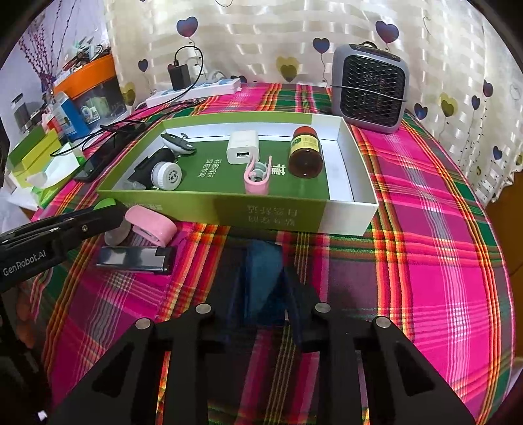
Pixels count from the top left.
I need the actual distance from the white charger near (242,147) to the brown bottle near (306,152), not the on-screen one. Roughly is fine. around 6 cm
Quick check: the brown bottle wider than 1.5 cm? yes
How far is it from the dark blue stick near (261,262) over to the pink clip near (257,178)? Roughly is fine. around 8 cm
